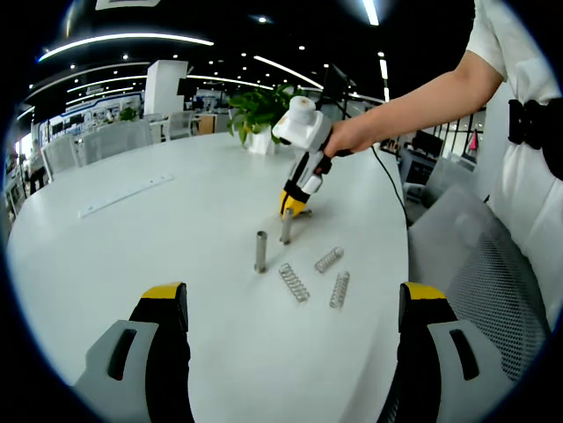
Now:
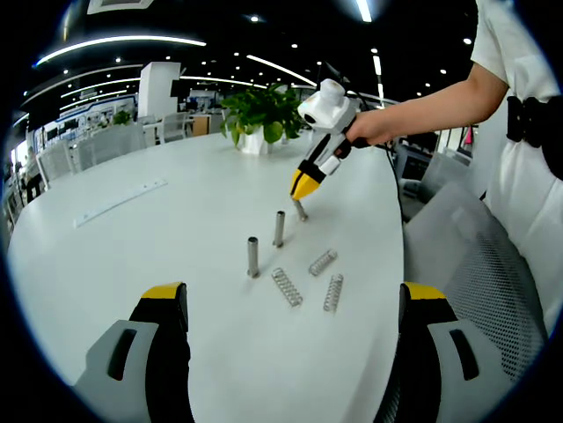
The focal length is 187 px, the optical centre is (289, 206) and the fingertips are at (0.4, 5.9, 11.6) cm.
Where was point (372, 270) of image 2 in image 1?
[377, 269]
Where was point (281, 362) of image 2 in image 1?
[286, 359]
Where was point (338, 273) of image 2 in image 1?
[344, 270]
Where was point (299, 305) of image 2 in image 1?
[305, 301]
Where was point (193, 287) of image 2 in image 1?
[197, 284]
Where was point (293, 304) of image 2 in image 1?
[300, 300]
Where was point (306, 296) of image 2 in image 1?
[312, 292]
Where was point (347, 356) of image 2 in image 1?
[351, 353]
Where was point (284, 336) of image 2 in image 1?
[290, 332]
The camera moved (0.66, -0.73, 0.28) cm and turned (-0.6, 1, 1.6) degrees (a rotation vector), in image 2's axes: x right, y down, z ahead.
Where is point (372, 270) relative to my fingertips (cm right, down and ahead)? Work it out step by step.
Match in image 1: (377, 269)
Lens distortion: too large to triangulate
Depth by eye ≈ 24.9 cm
Right of the camera ≈ 12.5 cm
Down from the camera ≈ 9.7 cm
From the fingertips = (right, down, depth) - fingertips = (12.5, 9.7, 24.9) - (0.4, 5.9, 11.6) = (12.1, 3.8, 13.3) cm
Between the fingers? no
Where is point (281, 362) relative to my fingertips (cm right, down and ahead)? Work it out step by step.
Match in image 1: (286, 359)
Lens distortion: too large to triangulate
Depth by eye ≈ 12.9 cm
Right of the camera ≈ -0.7 cm
Down from the camera ≈ 14.6 cm
From the fingertips = (right, down, depth) - fingertips = (-0.7, 14.6, 12.9) - (0.4, 5.9, 11.6) = (-1.1, 8.7, 1.3) cm
Between the fingers? no
